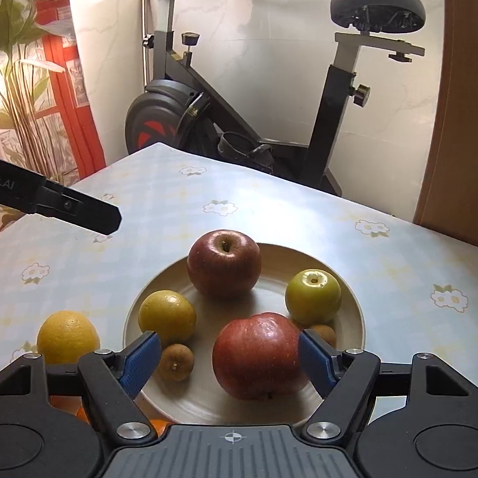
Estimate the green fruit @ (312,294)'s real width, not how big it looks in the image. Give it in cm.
4.7 cm
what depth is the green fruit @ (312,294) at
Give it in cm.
25.1 cm
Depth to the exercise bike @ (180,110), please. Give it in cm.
95.4 cm
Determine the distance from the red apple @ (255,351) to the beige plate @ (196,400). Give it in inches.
3.1 in
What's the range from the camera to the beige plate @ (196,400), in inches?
9.0 in
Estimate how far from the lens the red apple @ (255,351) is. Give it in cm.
18.7 cm
